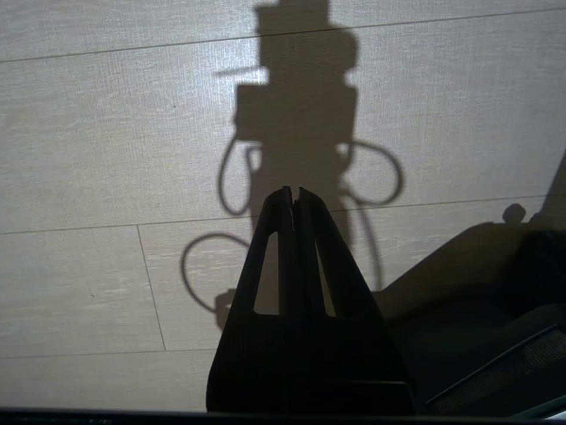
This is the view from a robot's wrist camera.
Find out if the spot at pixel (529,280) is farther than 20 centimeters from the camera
yes
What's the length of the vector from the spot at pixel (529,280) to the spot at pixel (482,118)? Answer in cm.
I'd say 19.3 centimeters.
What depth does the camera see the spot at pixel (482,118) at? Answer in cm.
42.5 centimeters from the camera.
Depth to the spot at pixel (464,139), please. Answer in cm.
It's about 43.2 centimeters away.
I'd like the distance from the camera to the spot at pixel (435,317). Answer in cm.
Close to 48.4 centimeters.
